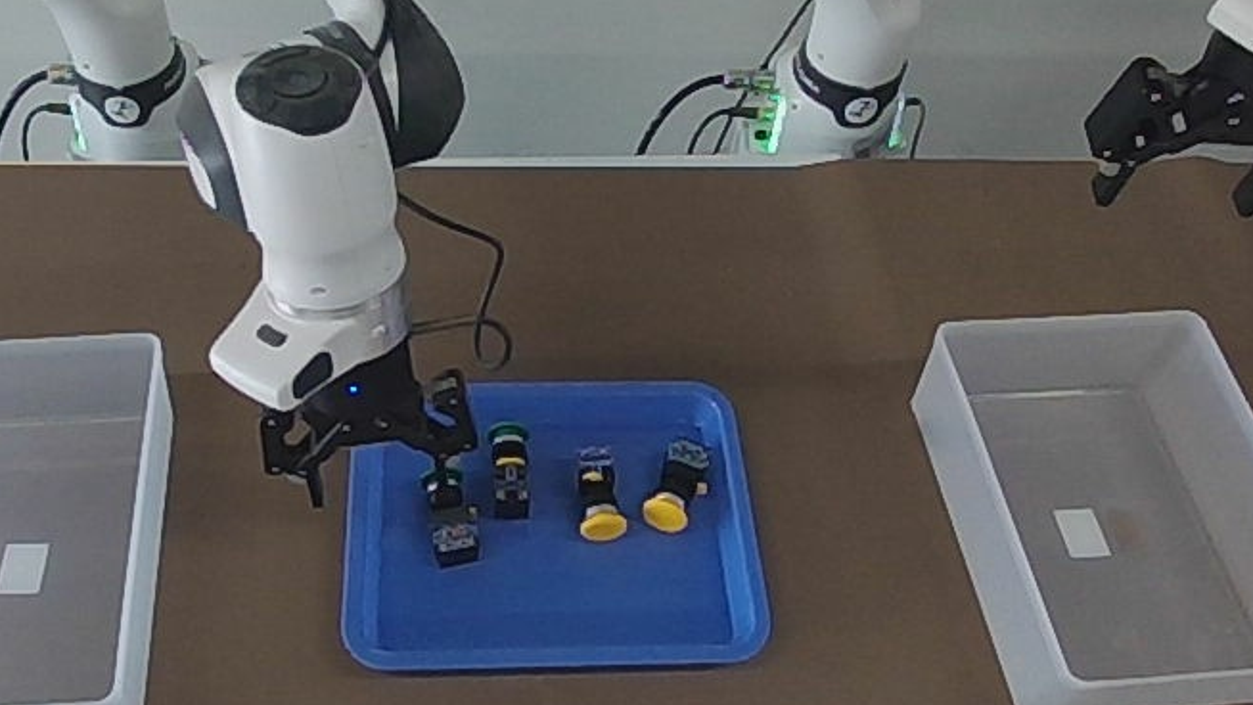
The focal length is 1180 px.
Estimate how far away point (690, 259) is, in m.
1.177
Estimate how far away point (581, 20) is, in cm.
186.4
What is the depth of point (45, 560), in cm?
96.3
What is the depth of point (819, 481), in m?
1.026
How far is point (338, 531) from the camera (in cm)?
97.9
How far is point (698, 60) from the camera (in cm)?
193.5
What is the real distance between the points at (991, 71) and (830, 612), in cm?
135.5
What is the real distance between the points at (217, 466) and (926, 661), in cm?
60.9
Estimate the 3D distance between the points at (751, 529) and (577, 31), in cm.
114.4
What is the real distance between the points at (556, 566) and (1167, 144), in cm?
53.1
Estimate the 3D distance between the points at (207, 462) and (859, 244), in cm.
67.2
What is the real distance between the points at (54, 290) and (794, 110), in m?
0.831
